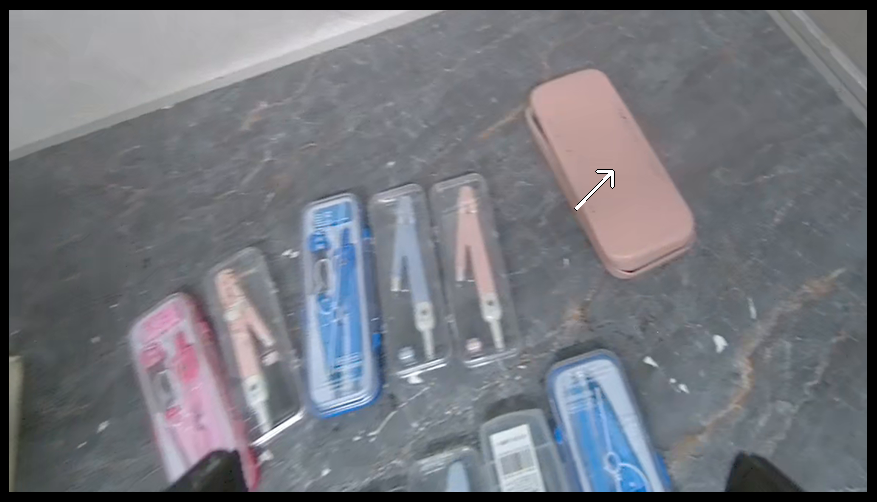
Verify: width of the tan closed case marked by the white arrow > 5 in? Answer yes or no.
No
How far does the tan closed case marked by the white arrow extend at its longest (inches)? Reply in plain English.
Based on the photo, the length of the tan closed case marked by the white arrow is estimated at 6.8 in.
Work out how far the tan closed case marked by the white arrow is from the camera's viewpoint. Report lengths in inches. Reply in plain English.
The tan closed case marked by the white arrow is at a depth of 15.0 in.
